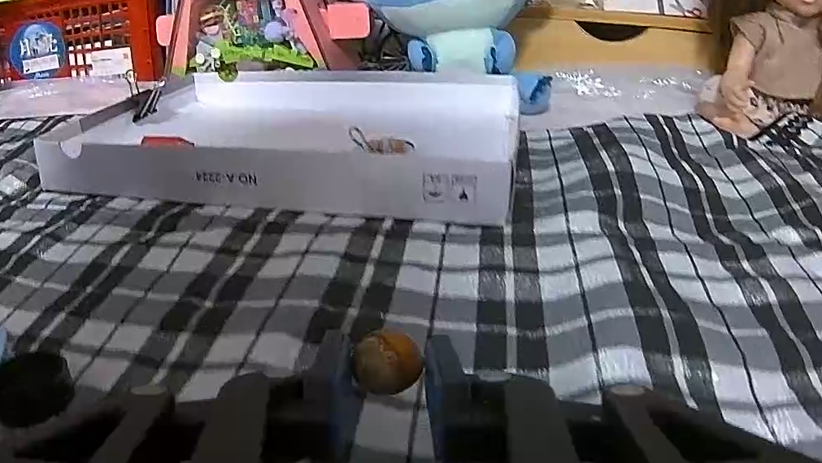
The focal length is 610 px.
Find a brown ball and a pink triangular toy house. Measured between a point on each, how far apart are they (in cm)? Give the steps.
Brown ball: at (385, 360), depth ~ 13.5 cm
Pink triangular toy house: at (259, 0), depth ~ 54.7 cm
Gap in the image plane ~ 25.7 cm
Depth gap = 54.7 - 13.5 = 41.2 cm
Distance = sqrt(gap in the image plane**2 + depth gap**2) = sqrt(25.7**2 + 41.2**2) = 48.6 cm
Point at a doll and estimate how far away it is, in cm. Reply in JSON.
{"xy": [797, 15], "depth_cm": 43.9}
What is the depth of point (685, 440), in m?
0.072
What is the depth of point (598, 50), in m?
0.584
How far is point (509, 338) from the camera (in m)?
0.221
